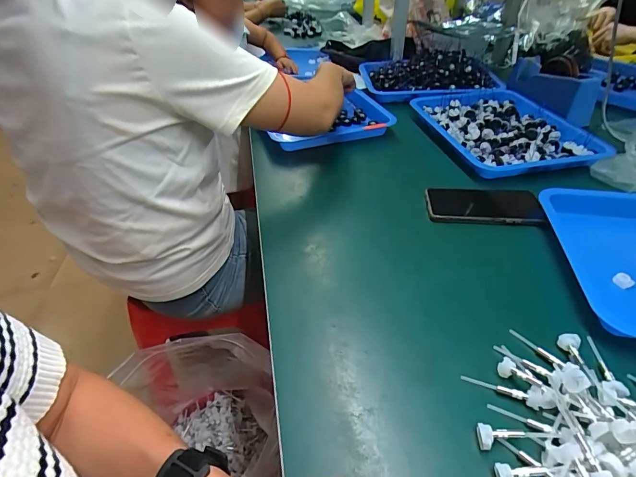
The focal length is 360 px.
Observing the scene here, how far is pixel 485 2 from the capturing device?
4.157 ft

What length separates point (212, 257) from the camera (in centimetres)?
62.7

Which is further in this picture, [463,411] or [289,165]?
[289,165]

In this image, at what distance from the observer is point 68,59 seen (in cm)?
39.5

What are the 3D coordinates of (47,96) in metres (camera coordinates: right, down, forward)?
(-0.314, -0.164, 0.422)

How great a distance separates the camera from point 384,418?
0.329m

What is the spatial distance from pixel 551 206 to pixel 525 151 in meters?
0.149

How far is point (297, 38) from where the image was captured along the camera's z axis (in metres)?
1.372

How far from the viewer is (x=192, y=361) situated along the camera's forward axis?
0.682 meters

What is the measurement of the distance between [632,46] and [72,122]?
134.6cm

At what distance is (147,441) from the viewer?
0.950ft

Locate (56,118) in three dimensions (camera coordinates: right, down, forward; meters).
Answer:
(-0.309, -0.142, 0.431)

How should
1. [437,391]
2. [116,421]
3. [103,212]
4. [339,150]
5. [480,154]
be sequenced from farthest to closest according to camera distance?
[339,150]
[480,154]
[103,212]
[437,391]
[116,421]

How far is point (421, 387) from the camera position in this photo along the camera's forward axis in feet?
1.152

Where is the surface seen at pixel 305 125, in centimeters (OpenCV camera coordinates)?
(-2.2, -19.4, 62.6)

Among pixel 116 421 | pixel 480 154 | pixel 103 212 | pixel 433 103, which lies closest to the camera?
pixel 116 421

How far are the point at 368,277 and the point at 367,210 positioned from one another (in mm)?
139

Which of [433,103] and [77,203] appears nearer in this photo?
[77,203]

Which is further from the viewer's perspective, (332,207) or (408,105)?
(408,105)

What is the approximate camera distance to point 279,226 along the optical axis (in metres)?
0.552

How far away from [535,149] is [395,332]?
1.413 feet

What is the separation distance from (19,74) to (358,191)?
46.9cm

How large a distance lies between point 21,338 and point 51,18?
33.3cm
